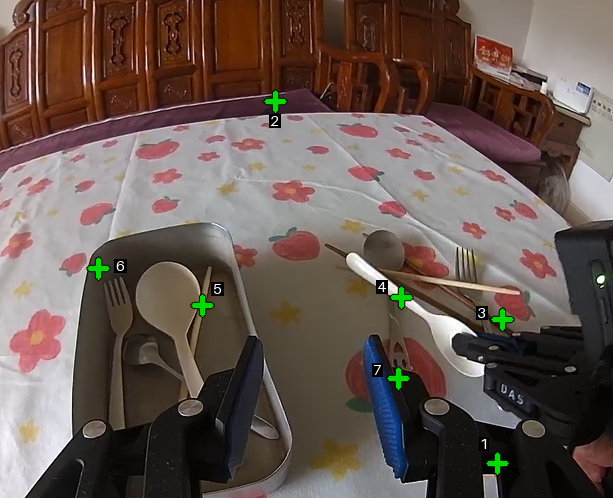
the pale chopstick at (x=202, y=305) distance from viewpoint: 26.3 centimeters
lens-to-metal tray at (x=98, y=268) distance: 23.5 centimeters
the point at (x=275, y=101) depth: 110.4 centimeters
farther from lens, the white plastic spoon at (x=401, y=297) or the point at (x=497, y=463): The white plastic spoon at (x=401, y=297)
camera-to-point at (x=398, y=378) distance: 9.2 centimeters
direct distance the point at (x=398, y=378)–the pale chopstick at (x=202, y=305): 20.6 centimeters
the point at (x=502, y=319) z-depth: 27.7 centimeters
